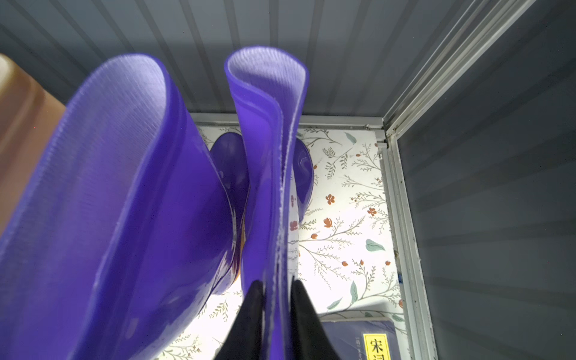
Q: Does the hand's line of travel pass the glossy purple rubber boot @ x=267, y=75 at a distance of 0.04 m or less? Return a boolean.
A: false
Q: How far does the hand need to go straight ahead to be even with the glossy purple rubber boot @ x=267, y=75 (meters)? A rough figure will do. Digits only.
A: 0.06
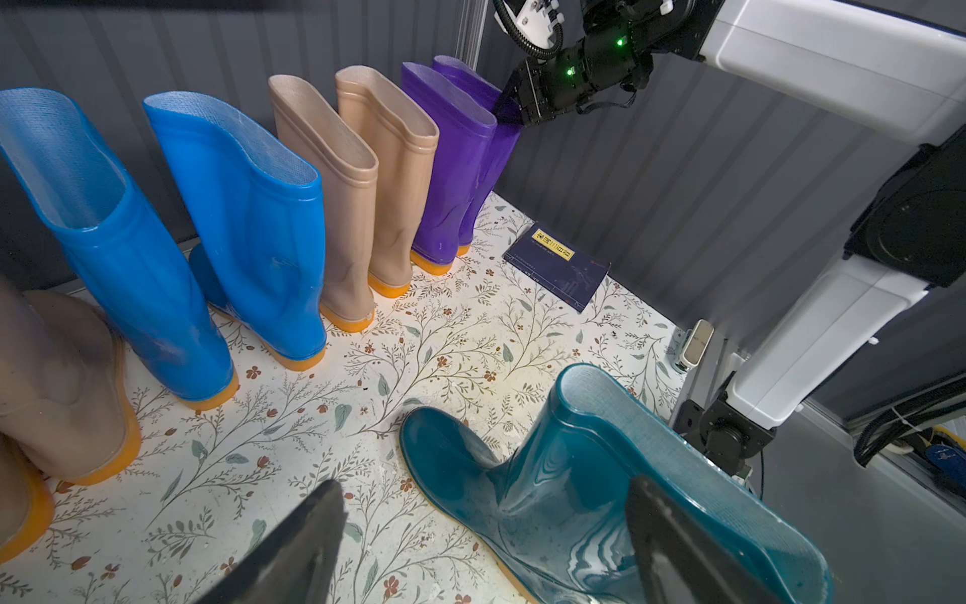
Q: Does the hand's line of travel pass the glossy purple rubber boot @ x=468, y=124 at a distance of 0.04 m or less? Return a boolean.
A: false
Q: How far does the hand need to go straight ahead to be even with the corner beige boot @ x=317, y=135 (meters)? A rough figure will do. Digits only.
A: 0.28
